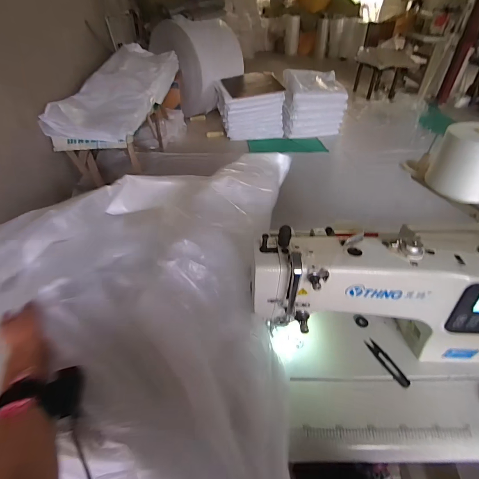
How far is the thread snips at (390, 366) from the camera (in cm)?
55.9
